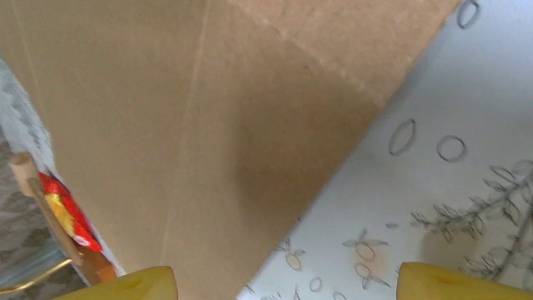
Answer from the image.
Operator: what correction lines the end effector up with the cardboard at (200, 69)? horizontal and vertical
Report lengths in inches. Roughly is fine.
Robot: left: 1, up: 2
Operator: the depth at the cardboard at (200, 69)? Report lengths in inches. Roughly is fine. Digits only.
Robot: 5
